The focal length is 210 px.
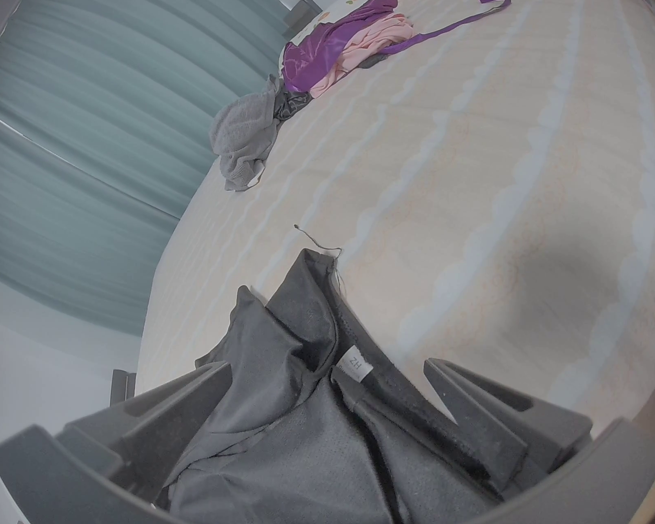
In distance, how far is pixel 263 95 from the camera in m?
0.379

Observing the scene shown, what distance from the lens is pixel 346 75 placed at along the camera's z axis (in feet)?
1.014

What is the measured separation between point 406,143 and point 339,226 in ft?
0.304

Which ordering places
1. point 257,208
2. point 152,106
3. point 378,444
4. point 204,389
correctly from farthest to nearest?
point 152,106
point 257,208
point 378,444
point 204,389

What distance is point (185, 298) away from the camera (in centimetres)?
41.8

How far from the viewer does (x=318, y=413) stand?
0.108m

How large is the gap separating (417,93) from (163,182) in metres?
1.664

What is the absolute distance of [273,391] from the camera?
0.125 metres

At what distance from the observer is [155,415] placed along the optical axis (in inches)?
1.64

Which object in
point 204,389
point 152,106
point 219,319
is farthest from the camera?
point 152,106

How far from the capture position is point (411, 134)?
0.523 ft

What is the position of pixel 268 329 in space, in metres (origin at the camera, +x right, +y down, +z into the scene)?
(-0.049, 0.057, 0.171)

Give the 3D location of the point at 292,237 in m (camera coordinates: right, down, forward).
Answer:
(-0.036, -0.025, 0.218)

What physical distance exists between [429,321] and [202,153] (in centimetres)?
164.0

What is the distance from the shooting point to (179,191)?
1.294 m

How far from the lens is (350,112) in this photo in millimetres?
240

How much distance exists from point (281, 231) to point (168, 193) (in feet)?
5.157

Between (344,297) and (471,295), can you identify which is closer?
(471,295)

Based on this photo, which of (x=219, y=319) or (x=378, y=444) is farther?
(x=219, y=319)

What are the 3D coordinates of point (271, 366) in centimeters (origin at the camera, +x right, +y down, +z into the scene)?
(-4.3, 8.2, 15.2)

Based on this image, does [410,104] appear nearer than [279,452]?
No

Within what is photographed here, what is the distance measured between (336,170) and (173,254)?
888mm

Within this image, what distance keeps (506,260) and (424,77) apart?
0.719ft
